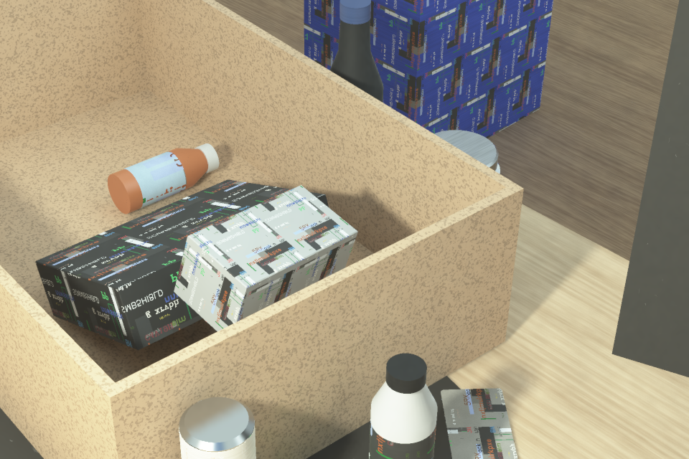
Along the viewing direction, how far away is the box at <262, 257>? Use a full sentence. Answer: Along the camera's viewing axis, the box at <262, 257> is 977 millimetres out.
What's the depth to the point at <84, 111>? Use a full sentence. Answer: The range from the camera to the point at <84, 111> is 1456 millimetres.
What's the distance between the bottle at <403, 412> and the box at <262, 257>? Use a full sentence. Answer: The bottle at <403, 412> and the box at <262, 257> are 167 millimetres apart.
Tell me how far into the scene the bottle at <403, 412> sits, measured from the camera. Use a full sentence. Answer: The camera is separated from the bottle at <403, 412> by 919 millimetres.
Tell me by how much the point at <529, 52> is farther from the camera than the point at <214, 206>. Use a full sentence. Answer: The distance from the camera to the point at <529, 52> exceeds that to the point at <214, 206> by 1440 millimetres.
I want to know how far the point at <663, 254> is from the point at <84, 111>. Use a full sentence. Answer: The 3D distance between the point at <663, 254> and the point at <84, 111> comes to 815 millimetres.
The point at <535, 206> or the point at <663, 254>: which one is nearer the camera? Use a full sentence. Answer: In the comparison between the point at <535, 206> and the point at <663, 254>, the closer to the camera is the point at <663, 254>.
